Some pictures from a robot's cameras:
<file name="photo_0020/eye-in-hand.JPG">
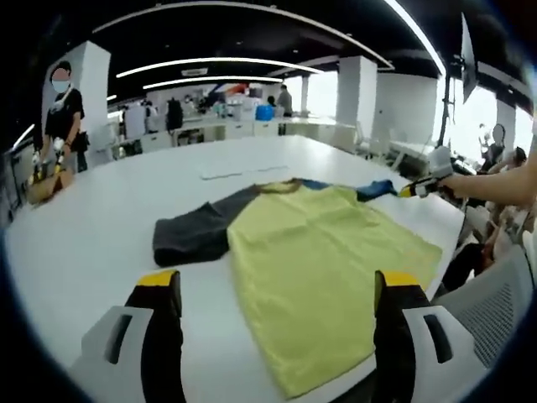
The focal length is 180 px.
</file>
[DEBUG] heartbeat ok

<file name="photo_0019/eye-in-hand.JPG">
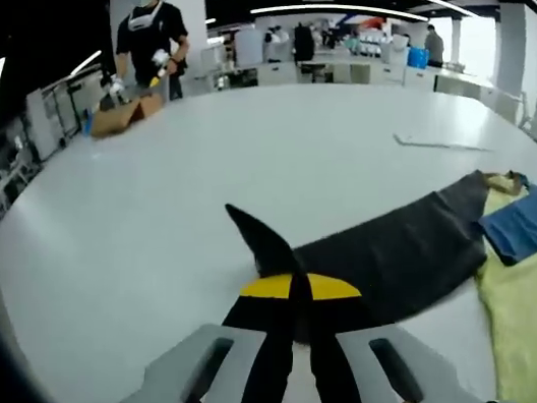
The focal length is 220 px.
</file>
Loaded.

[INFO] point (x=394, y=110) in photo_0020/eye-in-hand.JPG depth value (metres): 3.3
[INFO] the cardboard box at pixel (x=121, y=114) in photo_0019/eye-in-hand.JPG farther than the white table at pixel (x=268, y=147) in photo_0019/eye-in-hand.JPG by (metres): 0.3
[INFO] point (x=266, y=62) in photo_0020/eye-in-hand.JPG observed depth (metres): 4.2
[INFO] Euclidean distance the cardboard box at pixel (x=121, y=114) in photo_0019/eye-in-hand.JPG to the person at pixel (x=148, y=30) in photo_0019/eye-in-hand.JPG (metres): 0.6
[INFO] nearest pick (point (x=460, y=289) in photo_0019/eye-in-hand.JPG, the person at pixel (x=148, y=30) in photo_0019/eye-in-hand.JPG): point (x=460, y=289) in photo_0019/eye-in-hand.JPG
